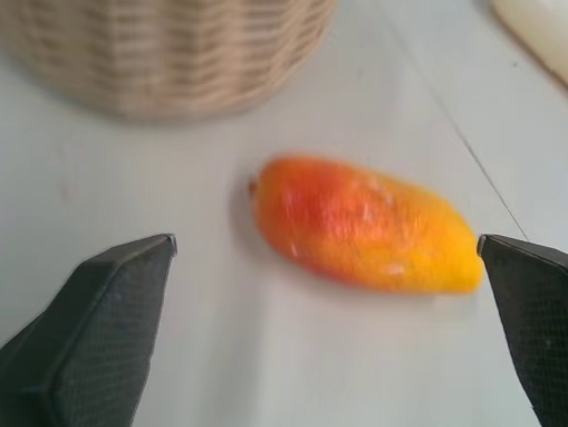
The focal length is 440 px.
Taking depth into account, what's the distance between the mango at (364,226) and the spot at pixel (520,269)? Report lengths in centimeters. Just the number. 9.8
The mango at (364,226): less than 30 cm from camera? Yes
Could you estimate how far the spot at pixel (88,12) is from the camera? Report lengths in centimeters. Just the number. 15.6
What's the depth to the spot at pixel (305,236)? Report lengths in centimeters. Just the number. 18.0
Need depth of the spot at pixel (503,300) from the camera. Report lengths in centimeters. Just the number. 9.1
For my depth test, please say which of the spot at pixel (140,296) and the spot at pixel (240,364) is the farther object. spot at pixel (240,364)
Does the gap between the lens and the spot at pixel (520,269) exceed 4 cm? Yes
